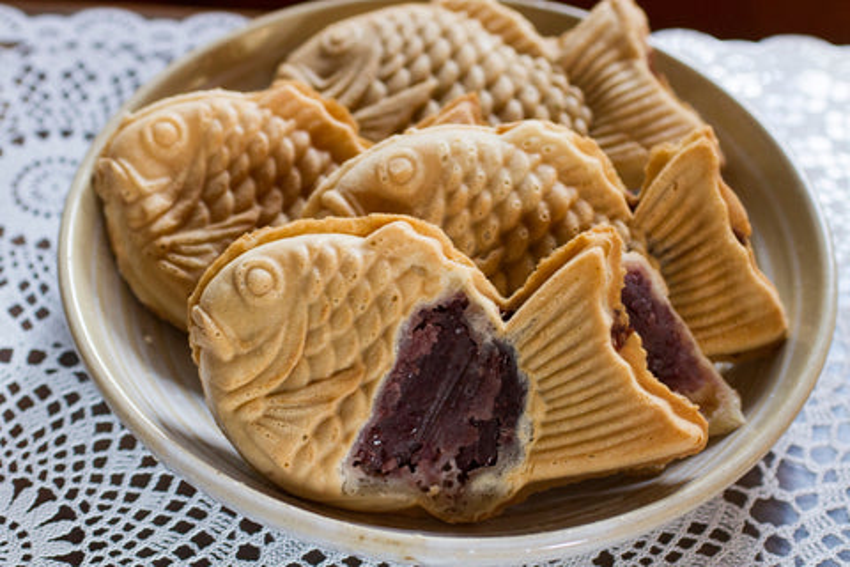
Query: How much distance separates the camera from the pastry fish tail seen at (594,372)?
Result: 40.6 cm
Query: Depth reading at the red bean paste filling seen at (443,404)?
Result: 41.4 cm
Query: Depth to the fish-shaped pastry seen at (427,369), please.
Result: 41.1 cm
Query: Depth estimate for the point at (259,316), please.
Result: 40.4 cm
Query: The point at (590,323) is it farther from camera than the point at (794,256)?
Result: no
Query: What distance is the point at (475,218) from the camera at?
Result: 43.8 cm
